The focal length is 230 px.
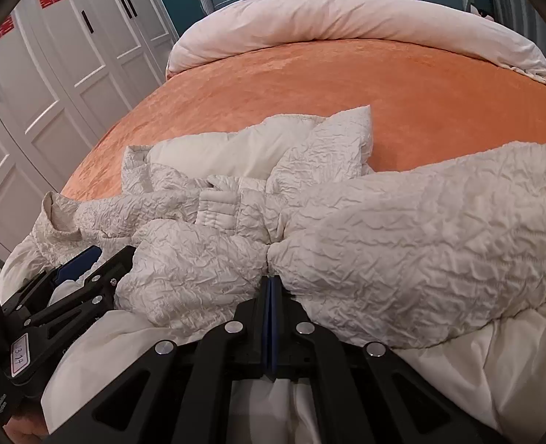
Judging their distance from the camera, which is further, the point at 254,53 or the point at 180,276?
the point at 254,53

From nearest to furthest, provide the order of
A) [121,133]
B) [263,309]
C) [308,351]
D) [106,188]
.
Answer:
1. [308,351]
2. [263,309]
3. [106,188]
4. [121,133]

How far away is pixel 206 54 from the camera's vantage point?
686 millimetres

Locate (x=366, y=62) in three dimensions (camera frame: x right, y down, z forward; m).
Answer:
(0.183, -0.314, 0.334)

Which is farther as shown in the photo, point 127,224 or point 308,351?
point 127,224

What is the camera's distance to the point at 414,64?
0.30 metres

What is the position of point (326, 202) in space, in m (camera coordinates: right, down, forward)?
(0.029, -0.011, 0.119)

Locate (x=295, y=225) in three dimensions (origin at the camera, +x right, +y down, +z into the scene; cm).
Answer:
(1.3, 0.2, 12.4)

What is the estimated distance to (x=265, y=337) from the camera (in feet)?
0.24

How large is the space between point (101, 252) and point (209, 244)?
0.438 ft

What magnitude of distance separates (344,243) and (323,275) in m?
0.02

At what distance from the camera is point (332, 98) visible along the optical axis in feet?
0.84

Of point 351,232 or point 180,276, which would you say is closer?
point 351,232

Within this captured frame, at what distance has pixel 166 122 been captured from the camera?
375 millimetres

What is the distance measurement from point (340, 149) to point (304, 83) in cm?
24.6

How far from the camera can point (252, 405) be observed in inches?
2.35

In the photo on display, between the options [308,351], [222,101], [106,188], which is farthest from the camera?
[222,101]

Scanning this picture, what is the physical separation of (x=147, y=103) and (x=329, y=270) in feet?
2.55

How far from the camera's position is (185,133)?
0.31m

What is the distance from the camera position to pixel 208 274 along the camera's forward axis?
0.12 m

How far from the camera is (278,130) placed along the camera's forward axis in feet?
0.58

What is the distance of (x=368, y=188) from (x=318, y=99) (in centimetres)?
20.9

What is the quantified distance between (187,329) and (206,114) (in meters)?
0.33
